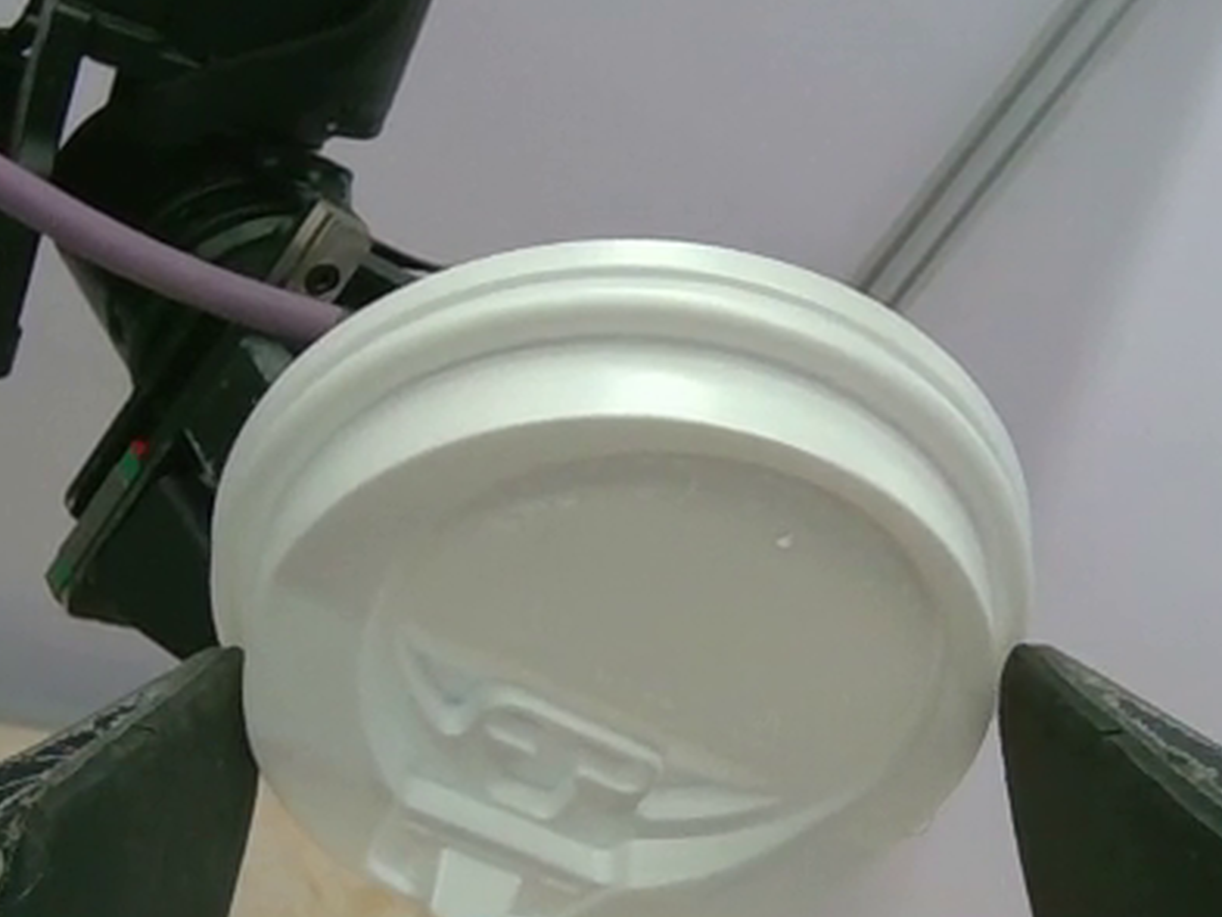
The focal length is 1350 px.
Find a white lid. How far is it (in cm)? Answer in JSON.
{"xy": [623, 520], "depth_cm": 12.6}
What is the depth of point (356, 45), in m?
0.26
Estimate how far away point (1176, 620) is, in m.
0.70
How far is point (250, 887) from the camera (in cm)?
74.1
